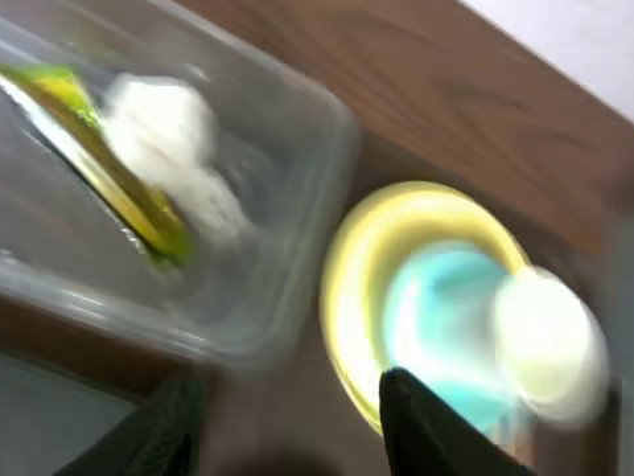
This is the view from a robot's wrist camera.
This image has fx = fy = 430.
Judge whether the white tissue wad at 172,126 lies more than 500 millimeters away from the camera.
Nope
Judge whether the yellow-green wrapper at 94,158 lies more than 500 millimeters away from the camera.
Nope
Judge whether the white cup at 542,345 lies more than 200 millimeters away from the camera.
Yep
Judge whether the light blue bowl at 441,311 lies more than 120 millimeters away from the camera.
Yep
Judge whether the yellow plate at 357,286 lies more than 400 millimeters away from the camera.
Nope
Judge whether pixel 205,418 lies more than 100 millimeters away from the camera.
Yep
